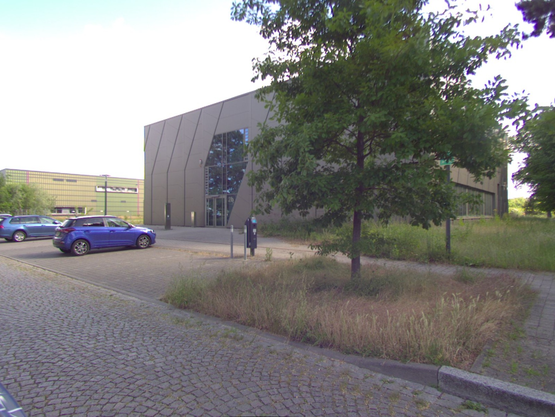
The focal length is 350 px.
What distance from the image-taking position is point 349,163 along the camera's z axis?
287 inches

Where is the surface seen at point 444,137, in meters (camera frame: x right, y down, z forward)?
(2.41, -1.00, 5.13)

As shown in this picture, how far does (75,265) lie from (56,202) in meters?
78.2

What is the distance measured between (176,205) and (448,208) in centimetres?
2758

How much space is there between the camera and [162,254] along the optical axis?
13.0 metres

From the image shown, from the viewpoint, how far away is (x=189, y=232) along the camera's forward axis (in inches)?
958

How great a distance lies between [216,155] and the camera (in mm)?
56859

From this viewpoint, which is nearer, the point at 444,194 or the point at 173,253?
the point at 444,194

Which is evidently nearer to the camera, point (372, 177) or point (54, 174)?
point (372, 177)

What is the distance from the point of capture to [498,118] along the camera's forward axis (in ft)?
14.5

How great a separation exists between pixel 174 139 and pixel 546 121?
3042cm

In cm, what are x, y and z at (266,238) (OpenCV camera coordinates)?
(-61, 154, 1828)

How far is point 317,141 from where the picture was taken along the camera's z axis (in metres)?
5.20

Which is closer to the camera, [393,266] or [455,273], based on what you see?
[455,273]

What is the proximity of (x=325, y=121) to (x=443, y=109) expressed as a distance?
1825mm

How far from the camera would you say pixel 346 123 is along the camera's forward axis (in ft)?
17.2

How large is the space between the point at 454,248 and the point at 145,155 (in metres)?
31.0

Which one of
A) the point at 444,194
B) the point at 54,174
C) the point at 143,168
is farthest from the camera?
the point at 54,174

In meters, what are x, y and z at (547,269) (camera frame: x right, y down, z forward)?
(6.56, 1.44, 8.76)

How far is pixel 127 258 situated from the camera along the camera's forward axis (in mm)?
12084

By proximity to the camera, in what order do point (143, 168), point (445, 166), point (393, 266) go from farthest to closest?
point (143, 168), point (393, 266), point (445, 166)

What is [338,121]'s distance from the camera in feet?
16.2

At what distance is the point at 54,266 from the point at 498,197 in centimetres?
3861
